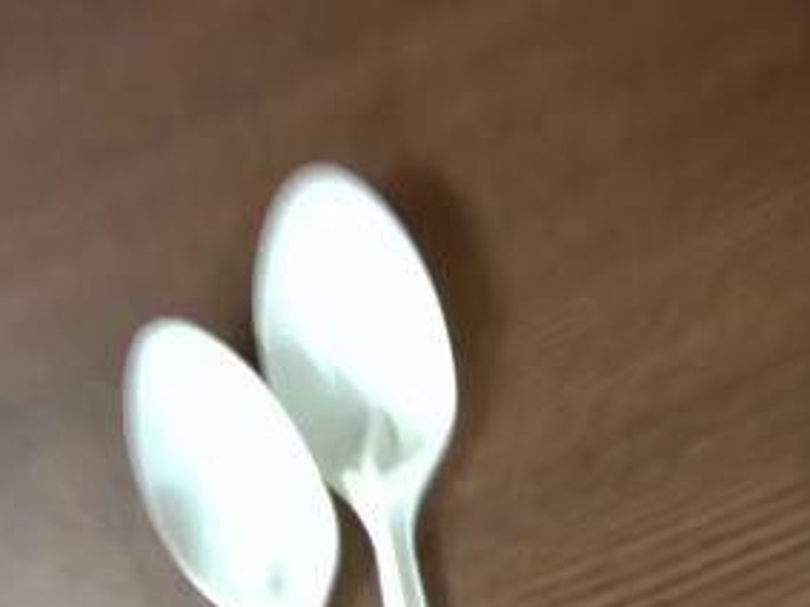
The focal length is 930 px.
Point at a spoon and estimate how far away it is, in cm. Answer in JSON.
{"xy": [227, 479], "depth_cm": 18.7}
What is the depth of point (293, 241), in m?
0.18
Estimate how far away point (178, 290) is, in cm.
19.2
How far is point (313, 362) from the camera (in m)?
0.18
